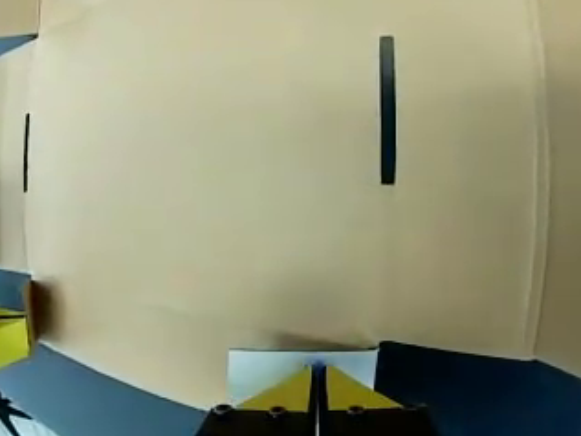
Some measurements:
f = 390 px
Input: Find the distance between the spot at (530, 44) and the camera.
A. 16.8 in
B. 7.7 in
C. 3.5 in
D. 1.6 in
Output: C
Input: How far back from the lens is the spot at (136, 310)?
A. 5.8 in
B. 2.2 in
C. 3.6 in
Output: A
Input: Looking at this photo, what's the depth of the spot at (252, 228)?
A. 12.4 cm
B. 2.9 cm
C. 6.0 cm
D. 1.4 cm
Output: A
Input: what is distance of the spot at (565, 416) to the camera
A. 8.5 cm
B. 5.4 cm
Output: A
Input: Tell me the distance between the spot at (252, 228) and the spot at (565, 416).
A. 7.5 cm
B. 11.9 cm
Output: B
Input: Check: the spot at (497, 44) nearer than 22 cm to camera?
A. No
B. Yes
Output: B
